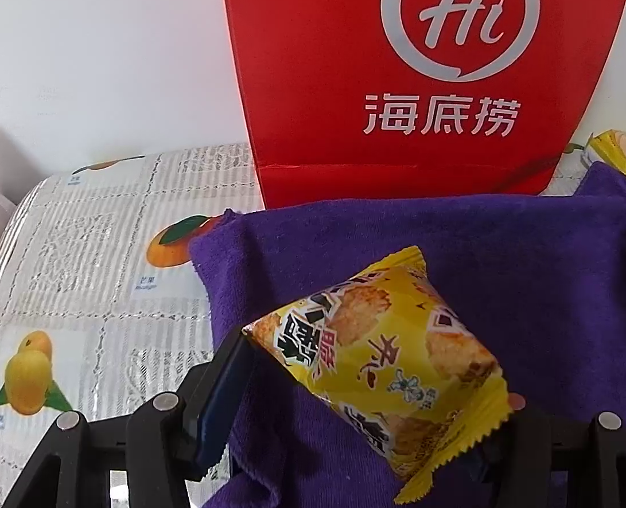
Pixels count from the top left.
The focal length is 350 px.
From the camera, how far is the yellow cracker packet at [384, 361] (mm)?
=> It's about 78 mm away.
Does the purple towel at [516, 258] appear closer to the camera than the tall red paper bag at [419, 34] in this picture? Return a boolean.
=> False
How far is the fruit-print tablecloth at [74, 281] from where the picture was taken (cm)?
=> Estimated at 23.0 cm.
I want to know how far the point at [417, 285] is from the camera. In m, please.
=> It's 0.096 m away.
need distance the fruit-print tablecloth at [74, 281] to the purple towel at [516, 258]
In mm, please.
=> I'd say 328 mm.
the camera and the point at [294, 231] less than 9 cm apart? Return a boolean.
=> False
